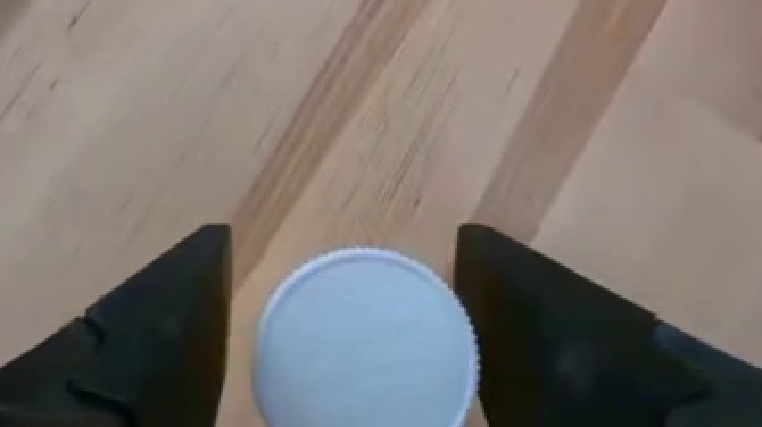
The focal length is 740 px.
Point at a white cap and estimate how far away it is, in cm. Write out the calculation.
Pixel: (367, 341)
Edge pixels: (255, 365), (476, 365)
Apparent size = 476 - 255 = 221 px
True size ≈ 2.4 cm
Distance = focal length * true size / apparent size = 740 * 2.4 / 221 = 8.0 cm
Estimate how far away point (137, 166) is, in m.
0.146
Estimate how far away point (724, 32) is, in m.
0.155
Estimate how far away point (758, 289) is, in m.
0.142
